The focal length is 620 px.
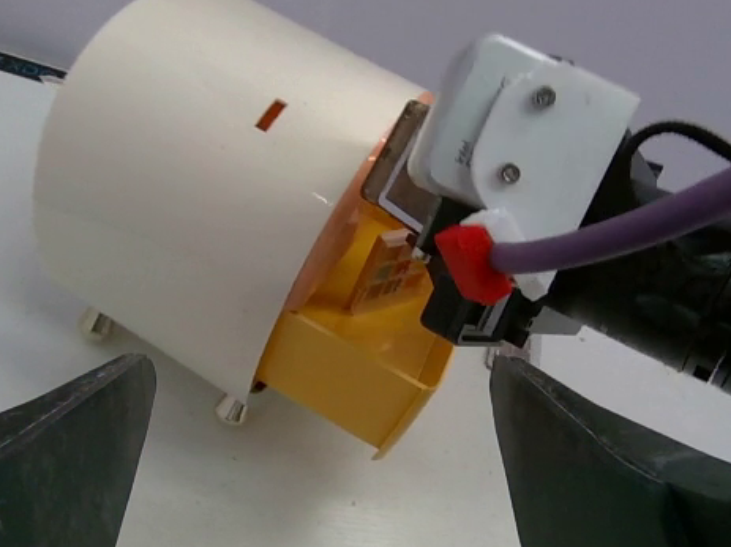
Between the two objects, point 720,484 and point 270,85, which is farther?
point 270,85

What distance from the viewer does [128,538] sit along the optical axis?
0.381m

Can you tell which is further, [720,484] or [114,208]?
[114,208]

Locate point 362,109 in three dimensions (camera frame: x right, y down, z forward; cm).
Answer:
(-0.2, -8.9, 34.3)

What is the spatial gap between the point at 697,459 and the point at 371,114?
285 mm

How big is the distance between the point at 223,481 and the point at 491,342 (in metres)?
0.281

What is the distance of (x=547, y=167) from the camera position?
15.8cm

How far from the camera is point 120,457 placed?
0.126m

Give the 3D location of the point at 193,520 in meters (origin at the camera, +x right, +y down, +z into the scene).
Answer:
(-0.115, 0.166, 0.404)

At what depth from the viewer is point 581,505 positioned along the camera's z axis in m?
0.094

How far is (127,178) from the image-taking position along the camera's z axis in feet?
1.081

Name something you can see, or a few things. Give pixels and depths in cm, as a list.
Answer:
- open drawer [354, 372]: 34.1 cm

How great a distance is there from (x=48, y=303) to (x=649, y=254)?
0.436 meters

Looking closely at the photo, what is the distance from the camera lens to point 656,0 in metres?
0.658

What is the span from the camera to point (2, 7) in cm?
64.1

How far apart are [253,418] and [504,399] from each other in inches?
14.42

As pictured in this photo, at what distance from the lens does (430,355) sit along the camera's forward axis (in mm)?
424

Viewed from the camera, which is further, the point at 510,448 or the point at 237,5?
the point at 237,5
